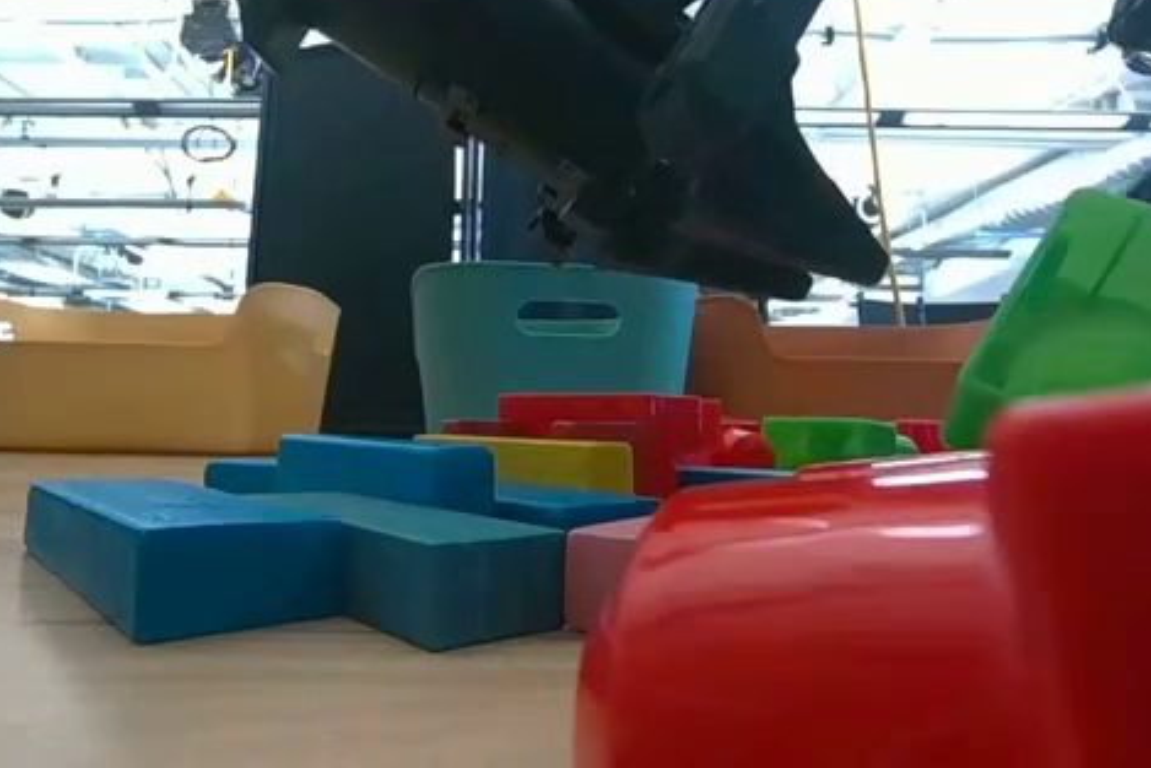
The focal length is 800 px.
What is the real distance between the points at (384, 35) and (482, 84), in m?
0.037
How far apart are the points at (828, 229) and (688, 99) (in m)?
0.093
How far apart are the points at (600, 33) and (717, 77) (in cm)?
7.9
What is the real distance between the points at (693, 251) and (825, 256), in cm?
5.8
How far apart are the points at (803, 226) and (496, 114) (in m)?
0.101
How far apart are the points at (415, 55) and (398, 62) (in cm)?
0.8
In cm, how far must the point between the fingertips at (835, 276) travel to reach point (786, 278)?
2.1
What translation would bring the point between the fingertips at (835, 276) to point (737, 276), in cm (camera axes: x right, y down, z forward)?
-2.9, -0.1, 1.7
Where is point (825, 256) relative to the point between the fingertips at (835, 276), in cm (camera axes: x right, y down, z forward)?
-1.6, -0.4, -3.1
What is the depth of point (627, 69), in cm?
24.5
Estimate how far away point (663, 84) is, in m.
0.181
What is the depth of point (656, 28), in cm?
24.7
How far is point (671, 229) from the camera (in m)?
0.298
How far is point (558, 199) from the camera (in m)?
0.280
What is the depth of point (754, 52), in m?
0.180
